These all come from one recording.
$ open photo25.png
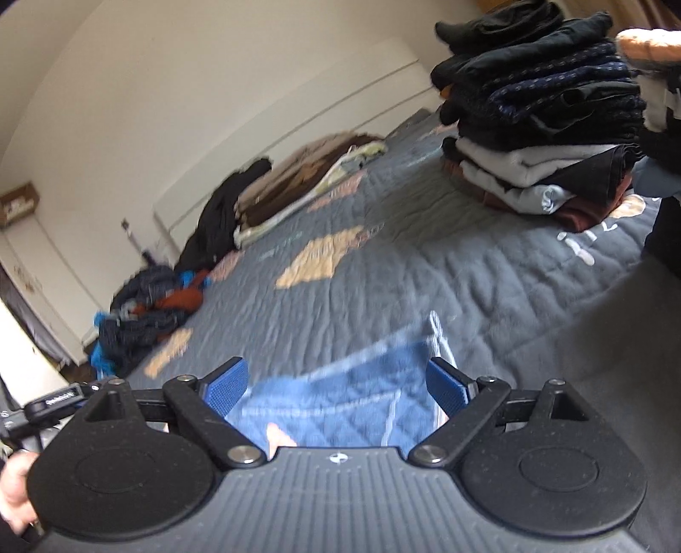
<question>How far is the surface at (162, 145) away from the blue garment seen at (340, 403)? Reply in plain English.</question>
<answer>The surface at (162, 145) and the blue garment seen at (340, 403) sit about 1.929 meters from each other.</answer>
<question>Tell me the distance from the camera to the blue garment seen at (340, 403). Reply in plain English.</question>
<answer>In this image, the depth of the blue garment seen at (340, 403) is roughly 0.286 meters.</answer>
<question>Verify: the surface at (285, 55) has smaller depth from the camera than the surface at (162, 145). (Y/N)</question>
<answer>Y.</answer>
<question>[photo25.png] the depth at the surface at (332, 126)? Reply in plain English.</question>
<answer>The surface at (332, 126) lies at roughly 1.471 meters from the camera.</answer>
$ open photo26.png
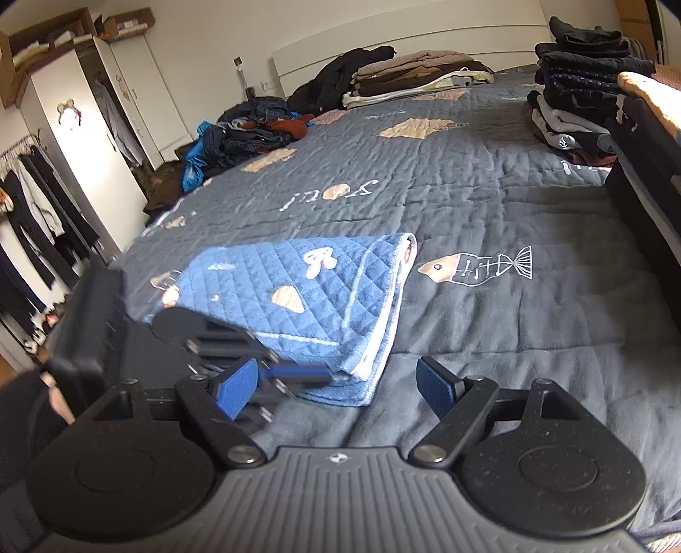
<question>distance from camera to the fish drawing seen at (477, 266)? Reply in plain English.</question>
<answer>From the lens, the fish drawing seen at (477, 266) is about 0.335 meters away.</answer>
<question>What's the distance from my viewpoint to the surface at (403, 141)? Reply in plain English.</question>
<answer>The camera sees the surface at (403, 141) at a depth of 0.767 meters.</answer>
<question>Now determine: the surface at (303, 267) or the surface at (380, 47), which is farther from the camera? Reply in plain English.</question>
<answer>Of the surface at (303, 267) and the surface at (380, 47), the one farther from the camera is the surface at (380, 47).</answer>
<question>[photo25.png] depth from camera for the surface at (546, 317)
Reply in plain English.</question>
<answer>The distance from the camera to the surface at (546, 317) is 0.223 meters.</answer>
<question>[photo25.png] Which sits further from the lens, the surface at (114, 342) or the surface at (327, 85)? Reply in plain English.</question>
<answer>Ranking the surface at (327, 85) and the surface at (114, 342) by depth, the farther comes out as the surface at (327, 85).</answer>
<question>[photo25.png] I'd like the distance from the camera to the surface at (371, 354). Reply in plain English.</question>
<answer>The estimated depth of the surface at (371, 354) from the camera is 0.313 meters.</answer>
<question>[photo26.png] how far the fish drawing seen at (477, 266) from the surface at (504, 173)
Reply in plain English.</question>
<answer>The actual distance between the fish drawing seen at (477, 266) and the surface at (504, 173) is close to 0.251 meters.</answer>
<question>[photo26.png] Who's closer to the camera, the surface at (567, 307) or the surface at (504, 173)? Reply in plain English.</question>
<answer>Of the surface at (567, 307) and the surface at (504, 173), the one in front from the camera's view is the surface at (567, 307).</answer>
